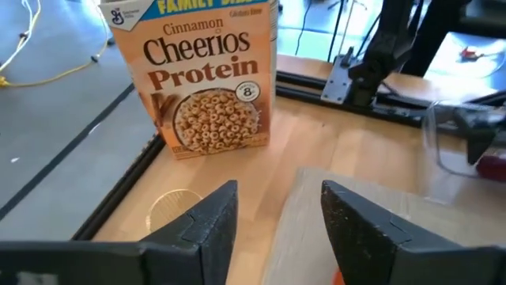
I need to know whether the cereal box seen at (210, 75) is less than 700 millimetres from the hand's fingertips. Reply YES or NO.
YES
